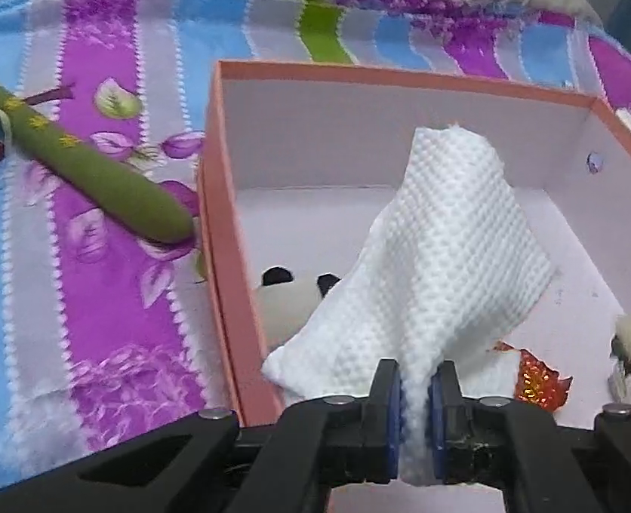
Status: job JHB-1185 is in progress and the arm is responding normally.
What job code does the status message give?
The status message gives the job code JHB-1185.

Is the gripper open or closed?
The gripper is closed on a piece of white textured material.

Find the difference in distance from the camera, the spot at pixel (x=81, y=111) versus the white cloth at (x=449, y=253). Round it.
The spot at pixel (x=81, y=111) sits 11 inches further back.

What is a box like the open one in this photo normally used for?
Storing or holding things

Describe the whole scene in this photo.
A black gripper is holding a piece of white textured cloth or paper over an open pinkish box with a few small items inside. The box sits on a colorful striped, floral-patterned fabric in purple, blue, grey and green. A long green object with small yellow star shapes lies to the left of the box.

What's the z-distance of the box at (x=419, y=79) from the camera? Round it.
The camera is 16 inches from the box at (x=419, y=79).

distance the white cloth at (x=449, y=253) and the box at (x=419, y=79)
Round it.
Approximately 11 inches.

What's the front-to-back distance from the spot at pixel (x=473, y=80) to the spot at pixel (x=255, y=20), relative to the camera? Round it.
About 7 inches further away.

